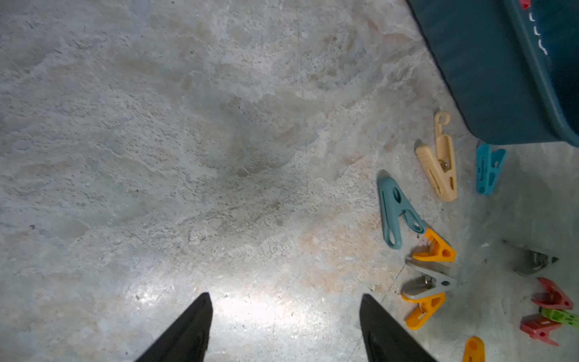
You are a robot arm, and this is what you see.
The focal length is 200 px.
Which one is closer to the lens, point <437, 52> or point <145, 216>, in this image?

point <145, 216>

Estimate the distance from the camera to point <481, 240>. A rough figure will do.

217 mm

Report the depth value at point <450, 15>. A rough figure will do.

160 mm

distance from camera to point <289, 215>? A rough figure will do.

160 mm

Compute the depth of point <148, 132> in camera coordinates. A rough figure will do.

133 mm

